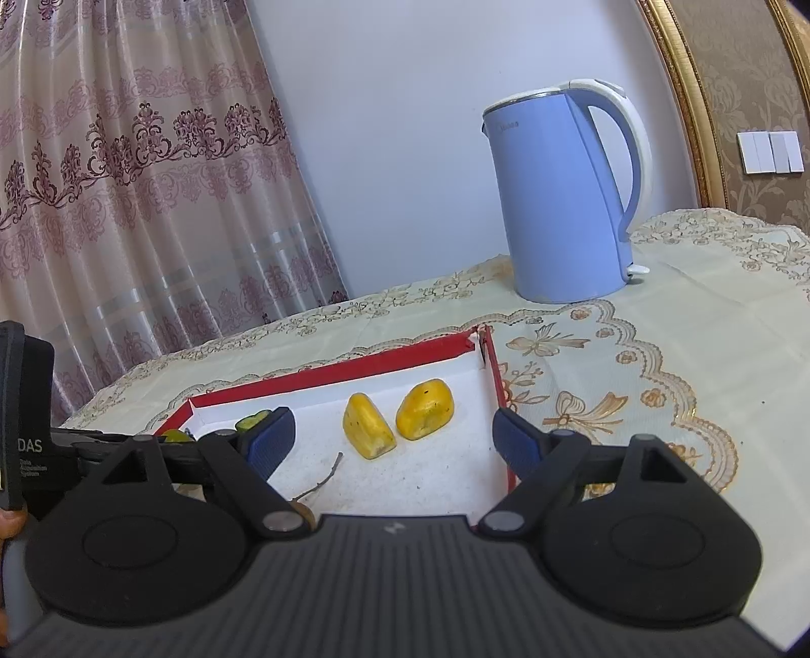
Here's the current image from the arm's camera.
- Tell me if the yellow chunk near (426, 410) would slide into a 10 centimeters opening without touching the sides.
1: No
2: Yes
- 2
